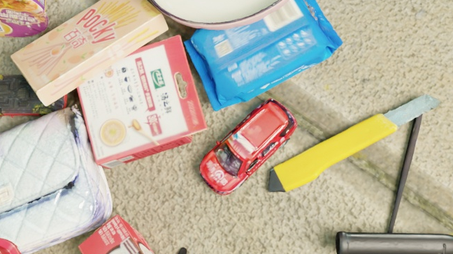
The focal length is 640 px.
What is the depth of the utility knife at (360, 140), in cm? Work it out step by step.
Edge pixels: (268, 186), (436, 99)
Physical span across the view ≈ 20.3 cm
Span in the image = √((436 - 268)² + (186 - 99)²) = 189 px
Distance from the camera = focal length · physical span / span in the image = 640 · 20.3 / 189 = 68.7 cm
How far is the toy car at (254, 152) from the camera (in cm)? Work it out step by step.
Edge pixels: (207, 184), (287, 108)
Physical span across the view ≈ 11.9 cm
Span in the image = √((287 - 207)² + (184 - 108)²) = 110 px
Distance from the camera = focal length · physical span / span in the image = 640 · 11.9 / 110 = 69.2 cm
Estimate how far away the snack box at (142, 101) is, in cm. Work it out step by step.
Edge pixels: (83, 118), (195, 84)
Physical span across the view ≈ 12.9 cm
Span in the image = √((195 - 83)² + (118 - 84)²) = 117 px
Distance from the camera = focal length · physical span / span in the image = 640 · 12.9 / 117 = 70.6 cm
